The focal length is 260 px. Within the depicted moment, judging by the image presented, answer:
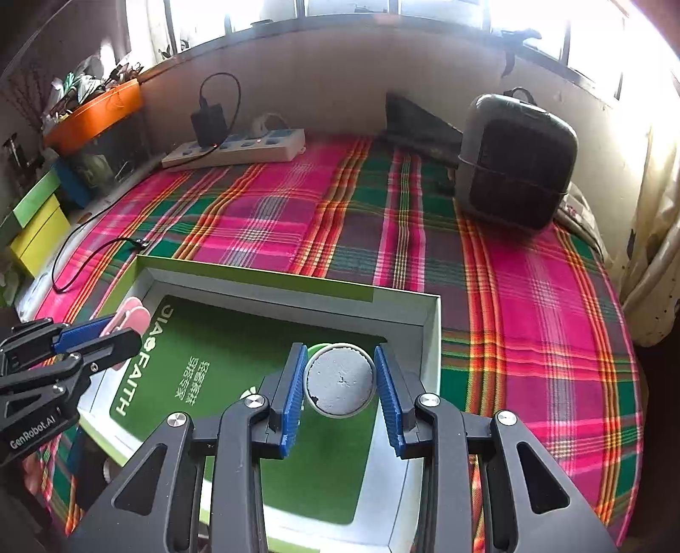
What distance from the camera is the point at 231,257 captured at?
0.219 metres

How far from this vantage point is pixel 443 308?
0.593 feet

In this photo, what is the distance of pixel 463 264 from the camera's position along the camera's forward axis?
20.6 cm

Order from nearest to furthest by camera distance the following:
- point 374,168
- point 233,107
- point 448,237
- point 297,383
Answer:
point 297,383 → point 448,237 → point 374,168 → point 233,107

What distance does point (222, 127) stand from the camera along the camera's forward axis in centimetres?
34.5

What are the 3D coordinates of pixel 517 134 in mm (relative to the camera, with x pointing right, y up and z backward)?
(153, 130, -157)

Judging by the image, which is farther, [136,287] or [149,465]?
[136,287]

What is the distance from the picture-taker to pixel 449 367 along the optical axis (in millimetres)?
153

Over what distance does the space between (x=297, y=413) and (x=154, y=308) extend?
0.177m

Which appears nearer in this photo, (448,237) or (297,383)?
(297,383)

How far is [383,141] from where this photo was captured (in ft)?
1.208

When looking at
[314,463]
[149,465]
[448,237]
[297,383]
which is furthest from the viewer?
[448,237]

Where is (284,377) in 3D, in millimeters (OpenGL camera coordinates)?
(-20, -34, -93)

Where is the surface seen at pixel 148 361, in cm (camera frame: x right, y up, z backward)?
(-14.6, -5.8, -15.5)

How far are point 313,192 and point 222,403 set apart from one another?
0.746ft

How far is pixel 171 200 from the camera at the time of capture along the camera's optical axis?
30.0 cm

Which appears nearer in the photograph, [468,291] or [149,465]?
[149,465]

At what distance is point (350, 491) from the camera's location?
10.9 centimetres

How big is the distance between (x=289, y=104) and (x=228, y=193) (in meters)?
0.211

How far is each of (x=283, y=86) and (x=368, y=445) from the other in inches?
18.81

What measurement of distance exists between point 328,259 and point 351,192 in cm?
10.2

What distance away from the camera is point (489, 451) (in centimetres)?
6.2

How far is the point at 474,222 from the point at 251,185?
26.3 cm
